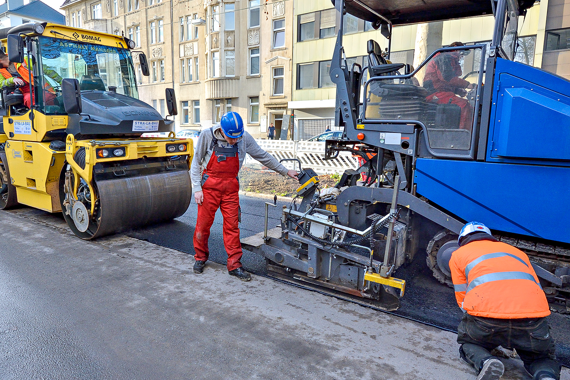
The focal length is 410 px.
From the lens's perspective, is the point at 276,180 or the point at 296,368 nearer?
the point at 296,368

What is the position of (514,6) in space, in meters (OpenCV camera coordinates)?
(2.16, -1.73, 3.80)

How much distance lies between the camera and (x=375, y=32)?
18075mm

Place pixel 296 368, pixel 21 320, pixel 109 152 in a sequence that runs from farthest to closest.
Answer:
1. pixel 109 152
2. pixel 21 320
3. pixel 296 368

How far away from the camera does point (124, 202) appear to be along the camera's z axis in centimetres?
580

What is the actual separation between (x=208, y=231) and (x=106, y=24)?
1352 inches

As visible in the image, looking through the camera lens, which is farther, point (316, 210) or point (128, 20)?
point (128, 20)

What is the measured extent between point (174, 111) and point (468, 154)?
196 inches

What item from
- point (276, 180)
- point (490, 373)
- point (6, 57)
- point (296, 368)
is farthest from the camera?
point (276, 180)

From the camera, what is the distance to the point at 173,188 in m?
6.44

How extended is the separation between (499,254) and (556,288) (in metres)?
1.38

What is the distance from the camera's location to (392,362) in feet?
9.76

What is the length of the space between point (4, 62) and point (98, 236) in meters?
3.54

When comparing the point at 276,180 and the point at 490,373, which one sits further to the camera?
the point at 276,180

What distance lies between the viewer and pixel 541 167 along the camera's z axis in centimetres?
328

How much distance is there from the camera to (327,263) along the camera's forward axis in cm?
416

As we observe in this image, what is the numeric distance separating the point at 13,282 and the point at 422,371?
4155mm

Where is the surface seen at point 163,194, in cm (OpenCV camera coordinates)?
(-186, 7, 631)

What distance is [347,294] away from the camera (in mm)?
4083

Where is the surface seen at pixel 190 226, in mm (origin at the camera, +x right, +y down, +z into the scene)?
(-1551, 595, 6763)

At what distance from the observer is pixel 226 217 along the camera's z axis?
15.3 feet

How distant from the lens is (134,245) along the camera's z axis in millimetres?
5728

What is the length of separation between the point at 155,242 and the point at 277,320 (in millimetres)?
2923
